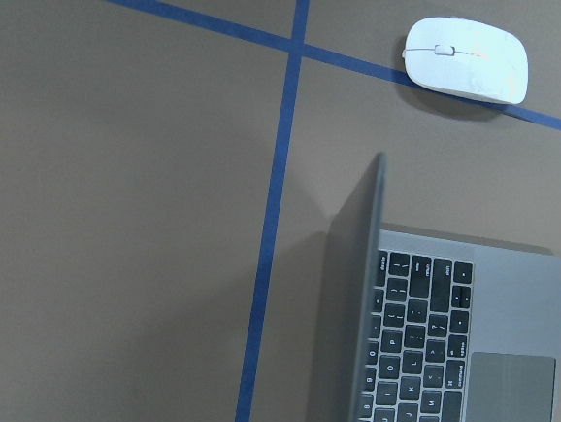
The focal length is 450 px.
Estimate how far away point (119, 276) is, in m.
0.286
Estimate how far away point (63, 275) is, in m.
0.277
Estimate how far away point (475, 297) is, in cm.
35.2
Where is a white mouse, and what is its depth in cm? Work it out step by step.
Pixel: (460, 57)
Opposite edges: (459, 95), (475, 22)
Size in the image = sqrt((475 - 459)^2 + (95 - 22)^2) = 75 px
Real size: about 5.9 cm
Depth = focal length * real size / size in the image = 450 * 5.9 / 75 = 35.4 cm
